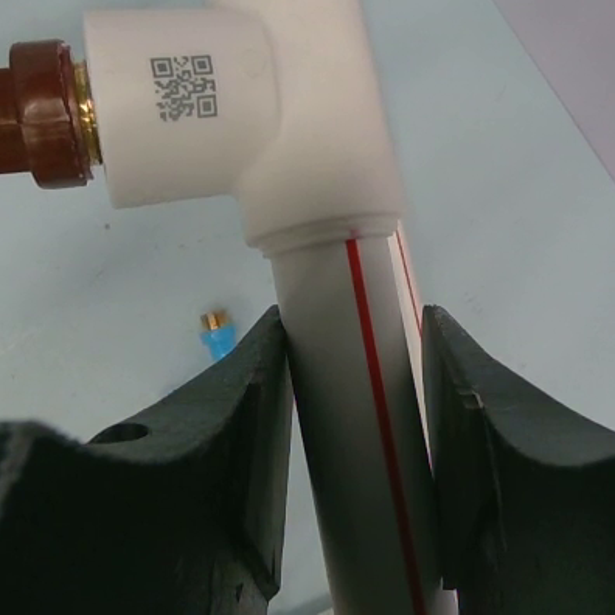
Can you confirm whether the small black square code is wider than 0.03 m?
[A] Yes
[B] No
B
Which lateral direction should the small black square code be displaced in so that it is horizontally centred in the frame, the camera remaining stationary?
[A] right
[B] left
A
